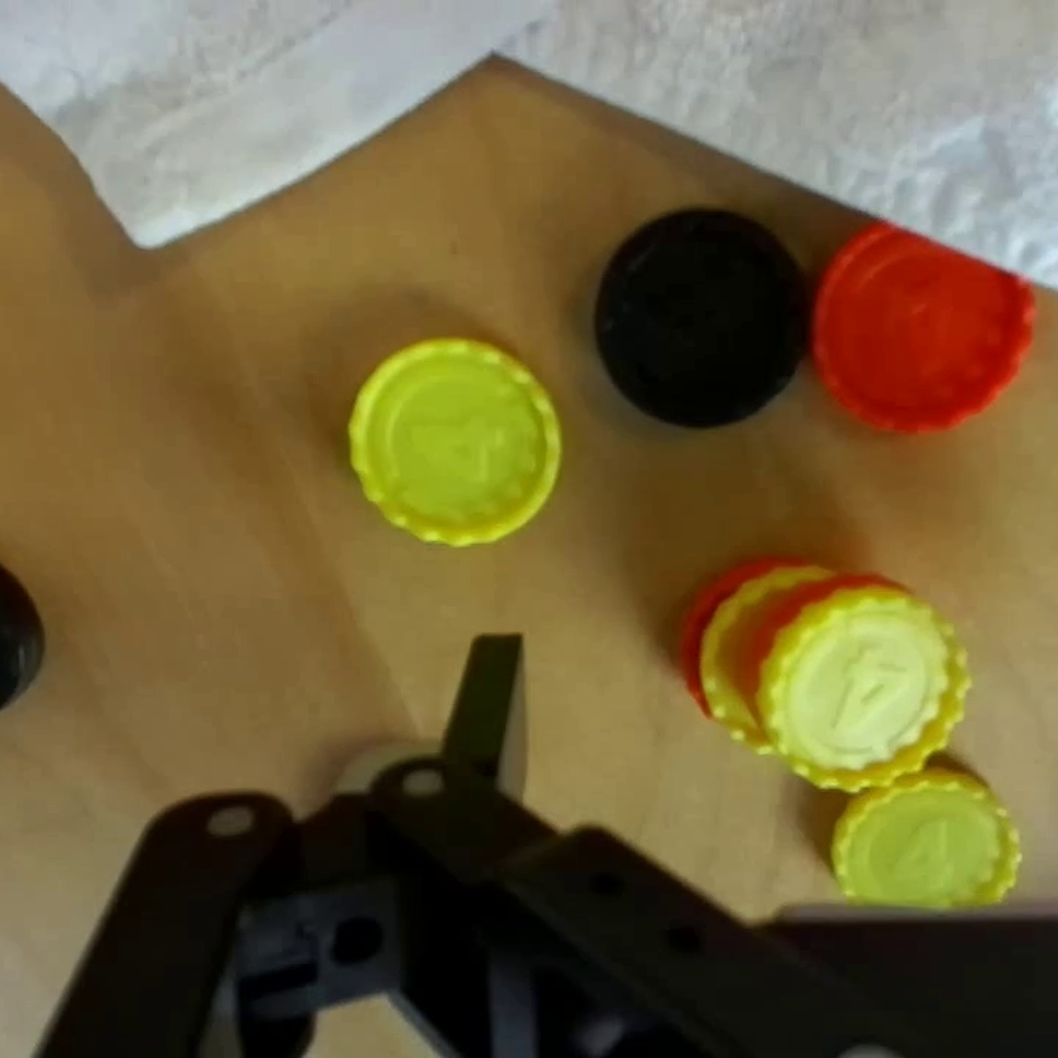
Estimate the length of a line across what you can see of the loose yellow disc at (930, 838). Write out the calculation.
Actual span ≈ 3.2 cm
Edges: (832, 838), (1019, 838)
Span in the image = 1019 − 832 = 187 px
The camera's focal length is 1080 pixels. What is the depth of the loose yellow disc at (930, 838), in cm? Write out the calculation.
Distance = focal length × actual span / span in the image = 1080 × 3.2 / 187 = 18.5 cm
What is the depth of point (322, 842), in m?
0.113
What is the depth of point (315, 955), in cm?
11.3
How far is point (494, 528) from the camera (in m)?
0.168
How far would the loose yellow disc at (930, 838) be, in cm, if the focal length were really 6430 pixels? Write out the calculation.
Distance = focal length × actual span / span in the image = 6430 × 3.2 / 187 = 110.0 cm
